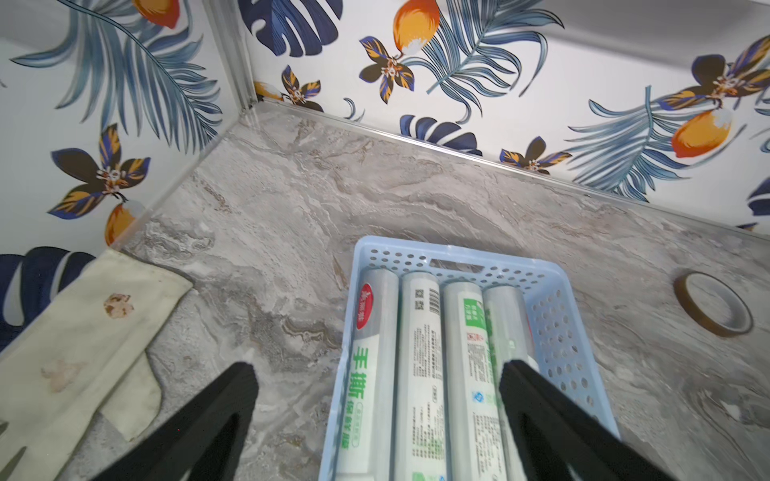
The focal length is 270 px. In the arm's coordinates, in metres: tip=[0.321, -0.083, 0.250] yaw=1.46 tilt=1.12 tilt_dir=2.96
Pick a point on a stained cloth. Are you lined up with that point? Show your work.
Stained cloth: pixel (83, 333)
Going straight down, the gripper lands at: (350, 417)
Error right in the picture ≈ -0.298 m
Error up in the picture ≈ 0.075 m
Picture right, in the arm's axes = (cos(yaw), sin(yaw)) = (cos(1.46), sin(1.46)) = (0.111, 0.994)
Picture up, in the arm's axes = (-sin(yaw), cos(yaw)) = (-0.994, 0.111)
Move = error right × picture right + error up × picture up = -0.298 × (0.111, 0.994) + 0.075 × (-0.994, 0.111) = (-0.108, -0.288) m
Target = tip + move = (0.321, -0.083) + (-0.108, -0.288) = (0.213, -0.371) m
Length of the move = √((-0.108)² + (-0.288)²) = 0.308 m
Lined up (within 0.02 m)? 0.308 ≥ 0.02, so no
